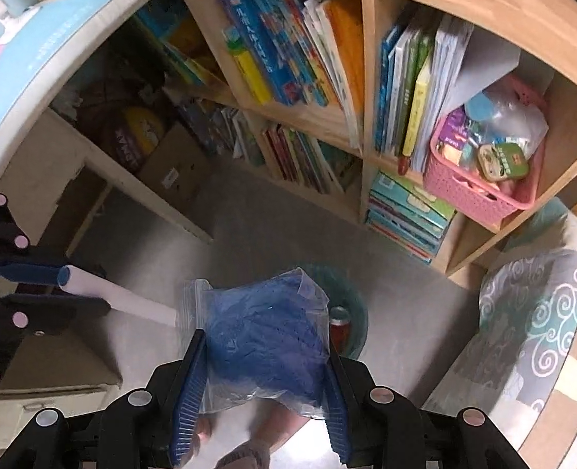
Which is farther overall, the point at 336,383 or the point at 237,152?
the point at 237,152

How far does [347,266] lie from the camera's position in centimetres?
88.9

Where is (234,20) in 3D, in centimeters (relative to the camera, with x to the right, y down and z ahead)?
(-8.1, -36.8, 44.7)

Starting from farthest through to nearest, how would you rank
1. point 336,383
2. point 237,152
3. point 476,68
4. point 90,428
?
point 237,152 → point 476,68 → point 336,383 → point 90,428

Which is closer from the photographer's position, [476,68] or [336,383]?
[336,383]

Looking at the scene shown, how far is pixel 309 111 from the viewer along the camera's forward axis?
2.025 feet

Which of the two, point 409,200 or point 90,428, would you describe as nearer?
point 90,428

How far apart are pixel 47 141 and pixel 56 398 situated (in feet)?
2.114

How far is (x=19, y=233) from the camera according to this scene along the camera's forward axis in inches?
4.38

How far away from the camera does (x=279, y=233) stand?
3.109 feet

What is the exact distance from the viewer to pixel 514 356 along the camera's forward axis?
375 millimetres

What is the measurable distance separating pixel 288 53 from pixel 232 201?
1.862 feet

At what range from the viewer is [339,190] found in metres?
0.919

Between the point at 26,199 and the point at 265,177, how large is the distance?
0.737m

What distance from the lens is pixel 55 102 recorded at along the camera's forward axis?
1.361 feet

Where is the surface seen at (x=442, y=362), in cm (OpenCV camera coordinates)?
(43.2, 34.0, 75.2)

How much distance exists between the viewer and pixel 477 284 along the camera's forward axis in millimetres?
801

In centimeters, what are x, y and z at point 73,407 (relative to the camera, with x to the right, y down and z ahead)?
(-59.9, 48.0, 64.4)

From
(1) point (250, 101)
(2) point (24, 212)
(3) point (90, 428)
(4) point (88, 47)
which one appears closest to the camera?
(3) point (90, 428)

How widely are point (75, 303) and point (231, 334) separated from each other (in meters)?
0.080

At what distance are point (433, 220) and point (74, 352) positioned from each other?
110.5 centimetres

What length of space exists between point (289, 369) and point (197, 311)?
47 mm

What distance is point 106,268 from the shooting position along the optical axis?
997 mm
